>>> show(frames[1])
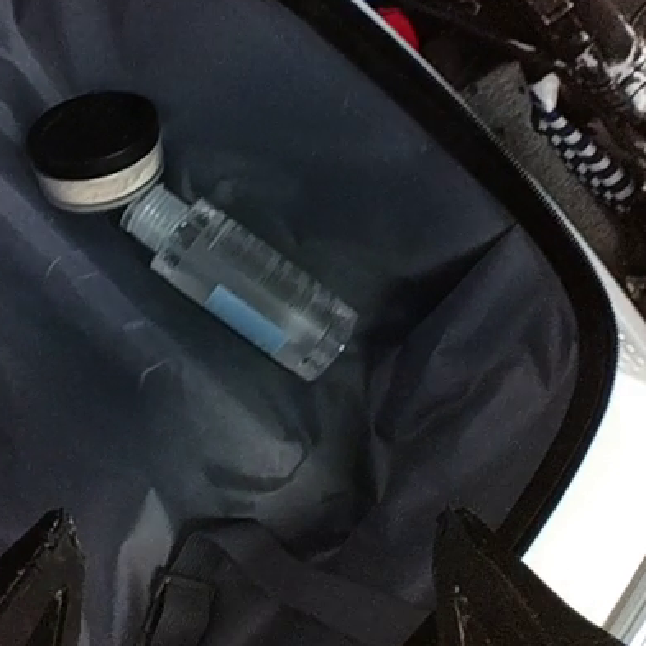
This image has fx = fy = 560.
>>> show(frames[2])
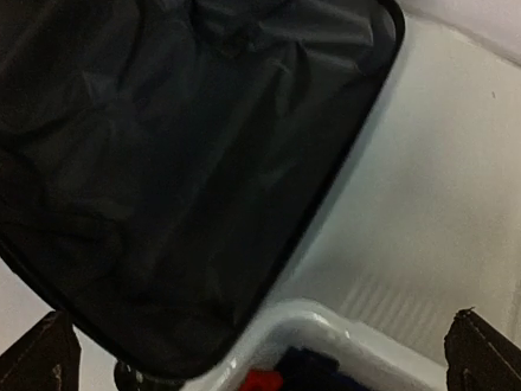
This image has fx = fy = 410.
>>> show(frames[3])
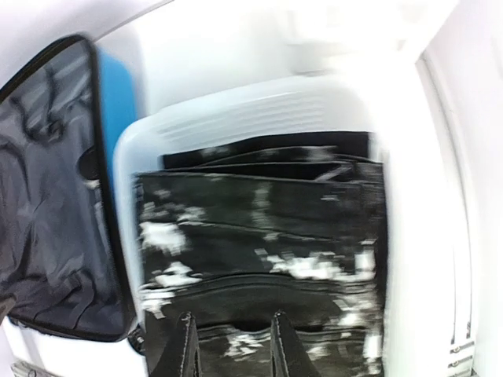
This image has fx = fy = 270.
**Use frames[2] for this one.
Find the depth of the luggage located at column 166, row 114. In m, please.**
Around 0.466m

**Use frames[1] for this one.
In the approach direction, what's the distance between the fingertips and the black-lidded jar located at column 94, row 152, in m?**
Around 0.157m

